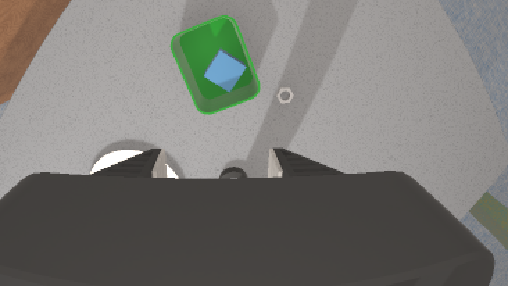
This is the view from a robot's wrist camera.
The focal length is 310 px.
| gripper translation to the bin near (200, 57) | 0.027 m to the left; 0.015 m up; 0.371 m forward. |
| pixel (193, 154) lateral position vs fingertips | 0.042 m to the left. |
| left or right from the gripper to the nut | Right. |
| Gripper-view vertical move to pixel (294, 22) | Up. |
